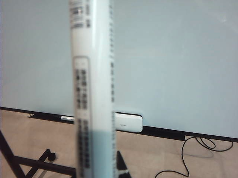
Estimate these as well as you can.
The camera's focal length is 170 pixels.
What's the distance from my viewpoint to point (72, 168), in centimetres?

approximately 89.7 centimetres

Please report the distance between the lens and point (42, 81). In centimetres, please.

approximately 62.0 centimetres

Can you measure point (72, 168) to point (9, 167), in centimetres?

approximately 75.0 centimetres

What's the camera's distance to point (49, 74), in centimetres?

approximately 59.4 centimetres

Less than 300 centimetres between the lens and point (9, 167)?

yes

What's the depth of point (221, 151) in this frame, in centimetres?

approximately 125.8 centimetres

